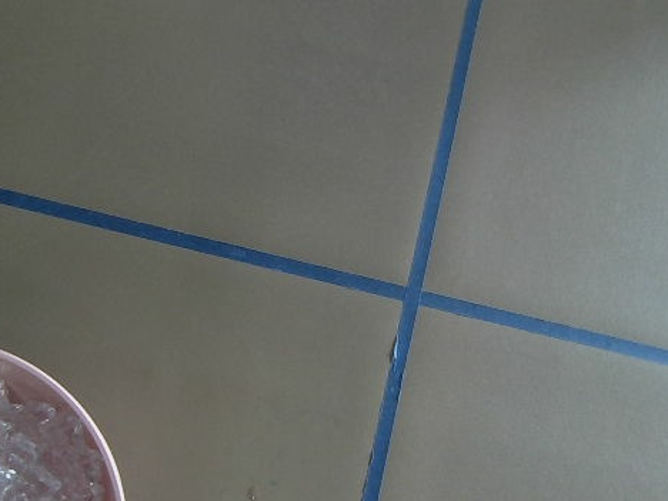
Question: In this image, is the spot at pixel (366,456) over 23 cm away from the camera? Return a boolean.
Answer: True

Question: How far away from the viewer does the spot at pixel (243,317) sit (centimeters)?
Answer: The camera is 43.4 cm from the spot at pixel (243,317).

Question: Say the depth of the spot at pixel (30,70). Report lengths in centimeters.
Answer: Approximately 44.8 cm.

